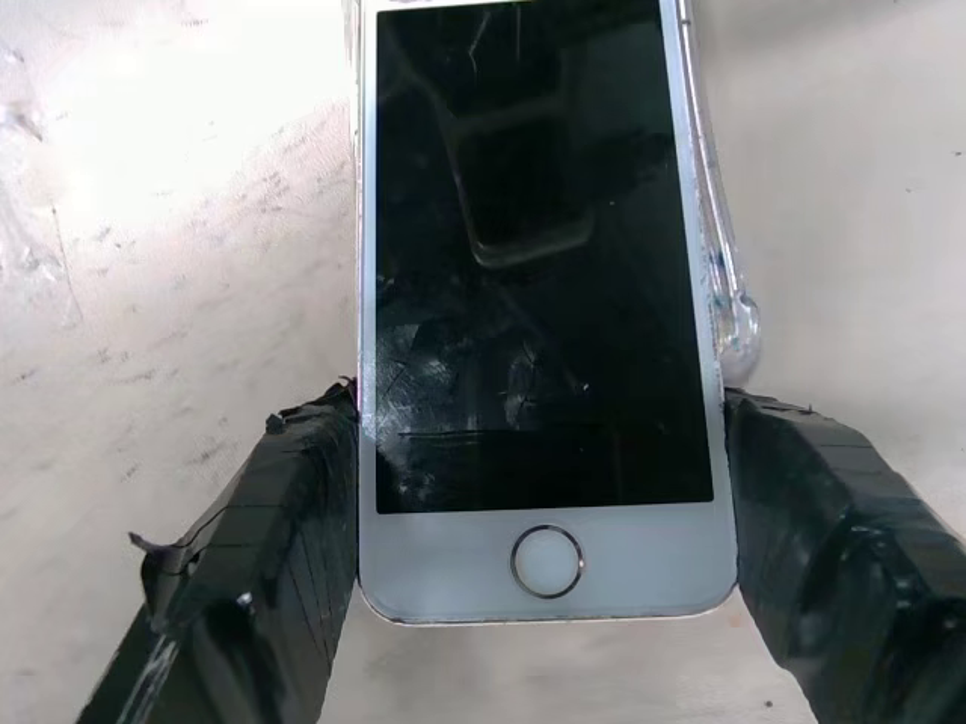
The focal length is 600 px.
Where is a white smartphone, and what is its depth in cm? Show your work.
Location: (545, 463)
Edge pixels: (361, 312), (710, 312)
Apparent span = 710 - 361 = 349 px
Real span ≈ 5.5 cm
Distance = focal length × real span / apparent span = 600 × 5.5 / 349 = 9.5 cm
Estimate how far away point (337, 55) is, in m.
0.111
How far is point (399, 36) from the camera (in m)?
0.104
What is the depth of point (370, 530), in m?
0.089
